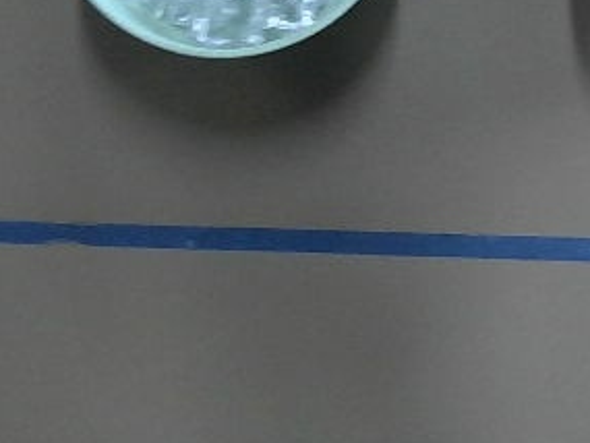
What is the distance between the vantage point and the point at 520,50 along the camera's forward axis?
0.39 meters

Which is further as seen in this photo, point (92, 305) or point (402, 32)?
point (92, 305)

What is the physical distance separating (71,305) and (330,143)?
0.427 ft

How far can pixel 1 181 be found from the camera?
1.402 ft

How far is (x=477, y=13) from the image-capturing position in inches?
15.49

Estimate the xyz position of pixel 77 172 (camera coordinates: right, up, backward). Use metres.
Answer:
(-0.092, 0.021, -0.422)

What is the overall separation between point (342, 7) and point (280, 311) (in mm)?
136

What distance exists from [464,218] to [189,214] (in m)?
0.12

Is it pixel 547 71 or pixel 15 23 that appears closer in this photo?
pixel 547 71

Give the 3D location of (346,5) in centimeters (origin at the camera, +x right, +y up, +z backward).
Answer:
(1.9, 7.9, -34.4)

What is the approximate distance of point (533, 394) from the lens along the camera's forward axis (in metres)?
0.40

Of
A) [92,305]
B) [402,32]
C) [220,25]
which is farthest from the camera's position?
[92,305]

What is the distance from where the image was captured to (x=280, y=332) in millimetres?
413

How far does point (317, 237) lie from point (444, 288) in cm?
5.7

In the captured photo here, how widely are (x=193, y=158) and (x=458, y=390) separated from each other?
0.15 metres

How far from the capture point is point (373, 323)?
40.7 cm

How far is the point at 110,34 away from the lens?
417mm

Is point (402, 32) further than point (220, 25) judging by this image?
Yes

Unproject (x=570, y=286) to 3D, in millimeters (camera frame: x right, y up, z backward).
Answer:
(115, -28, -394)

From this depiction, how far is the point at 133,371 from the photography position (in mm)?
423

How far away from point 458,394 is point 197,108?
0.536 ft

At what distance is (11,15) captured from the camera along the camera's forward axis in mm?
423

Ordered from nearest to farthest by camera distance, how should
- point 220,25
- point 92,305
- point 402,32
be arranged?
point 220,25
point 402,32
point 92,305
